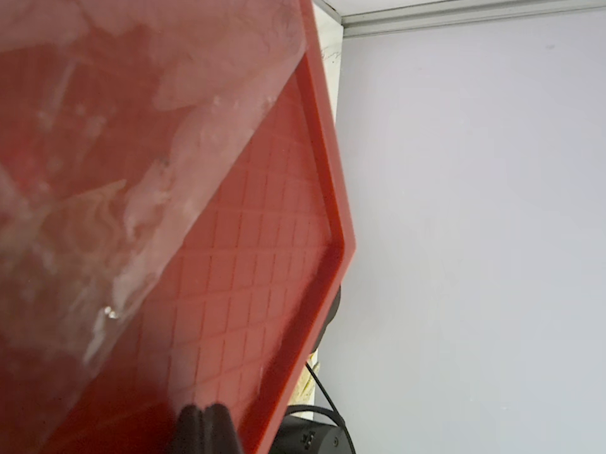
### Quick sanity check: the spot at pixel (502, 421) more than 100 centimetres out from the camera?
No

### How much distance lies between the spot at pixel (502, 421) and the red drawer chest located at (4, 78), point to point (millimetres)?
832 millimetres

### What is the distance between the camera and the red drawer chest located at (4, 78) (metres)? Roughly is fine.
0.04 metres

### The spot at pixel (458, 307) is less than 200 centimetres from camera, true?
Yes

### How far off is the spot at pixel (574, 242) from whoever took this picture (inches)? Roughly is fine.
28 inches

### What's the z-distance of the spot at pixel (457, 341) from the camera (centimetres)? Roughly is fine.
77 centimetres

